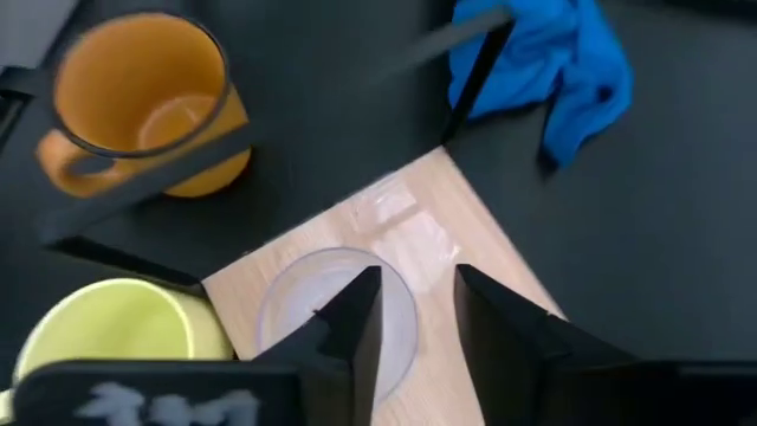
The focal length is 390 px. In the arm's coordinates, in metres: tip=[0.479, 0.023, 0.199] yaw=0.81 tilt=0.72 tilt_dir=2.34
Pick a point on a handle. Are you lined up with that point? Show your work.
Handle: pixel (59, 153)
Spot straight below the gripper: (386, 329)
Offset right in the image ≈ -0.209 m
Offset up in the image ≈ 0.099 m
Image right, in the arm's axes = (cos(yaw), sin(yaw)) = (cos(0.81), sin(0.81)) = (0.689, 0.724)
Image up, in the arm's axes = (-sin(yaw), cos(yaw)) = (-0.724, 0.689)
Move = offset right * image right + offset up * image up = -0.209 * (0.689, 0.724) + 0.099 * (-0.724, 0.689) = (-0.216, -0.083) m
Target = tip + move = (0.479, 0.023) + (-0.216, -0.083) = (0.263, -0.060) m
Length of the move = sqrt((-0.216)^2 + (-0.083)^2) = 0.231 m
Lined up (within 0.02 m)? 0.231 >= 0.02, so no
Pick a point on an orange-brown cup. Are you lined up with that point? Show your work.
Orange-brown cup: pixel (146, 96)
Spot straight below the gripper: (386, 329)
Offset right in the image ≈ -0.190 m
Offset up in the image ≈ 0.171 m
Image right, in the arm's axes = (cos(yaw), sin(yaw)) = (cos(0.81), sin(0.81)) = (0.689, 0.724)
Image up, in the arm's axes = (-sin(yaw), cos(yaw)) = (-0.724, 0.689)
Move = offset right * image right + offset up * image up = -0.190 * (0.689, 0.724) + 0.171 * (-0.724, 0.689) = (-0.255, -0.020) m
Target = tip + move = (0.479, 0.023) + (-0.255, -0.020) = (0.224, 0.003) m
Length of the move = sqrt((-0.255)^2 + (-0.020)^2) = 0.256 m
Lined up (within 0.02 m)? 0.256 >= 0.02, so no
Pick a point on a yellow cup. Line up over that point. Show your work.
Yellow cup: pixel (122, 320)
Spot straight below the gripper: (386, 329)
Offset right in the image ≈ -0.158 m
Offset up in the image ≈ 0.000 m
Image right, in the arm's axes = (cos(yaw), sin(yaw)) = (cos(0.81), sin(0.81)) = (0.689, 0.724)
Image up, in the arm's axes = (-sin(yaw), cos(yaw)) = (-0.724, 0.689)
Move = offset right * image right + offset up * image up = -0.158 * (0.689, 0.724) + 0.000 * (-0.724, 0.689) = (-0.109, -0.114) m
Target = tip + move = (0.479, 0.023) + (-0.109, -0.114) = (0.370, -0.091) m
Length of the move = sqrt((-0.109)^2 + (-0.114)^2) = 0.158 m
Already lined up (within 0.02 m)? 0.158 >= 0.02, so no
